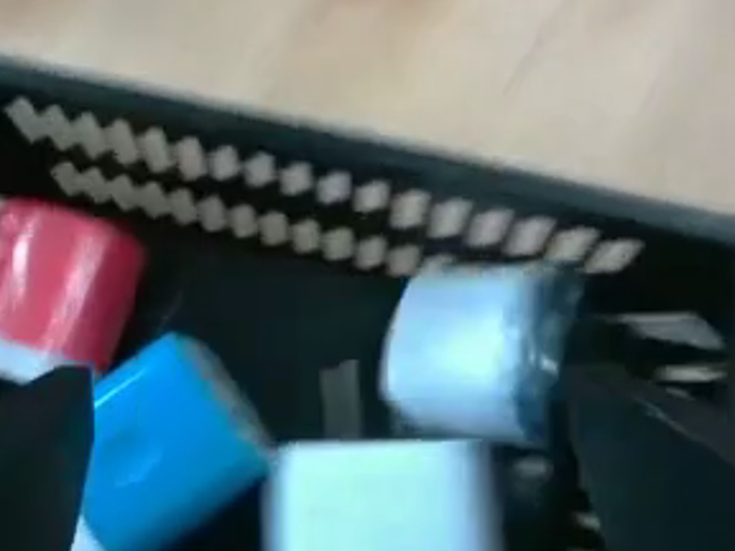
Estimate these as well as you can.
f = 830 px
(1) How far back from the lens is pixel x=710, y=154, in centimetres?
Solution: Roughly 18.5 cm.
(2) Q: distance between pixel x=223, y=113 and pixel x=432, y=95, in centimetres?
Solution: Roughly 6.8 cm.
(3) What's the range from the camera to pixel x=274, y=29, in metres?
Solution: Roughly 0.196 m.
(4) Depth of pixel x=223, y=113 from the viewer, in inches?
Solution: Roughly 5.4 in.
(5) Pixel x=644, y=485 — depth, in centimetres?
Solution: Roughly 9.7 cm.
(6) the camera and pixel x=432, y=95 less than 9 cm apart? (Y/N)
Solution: N.
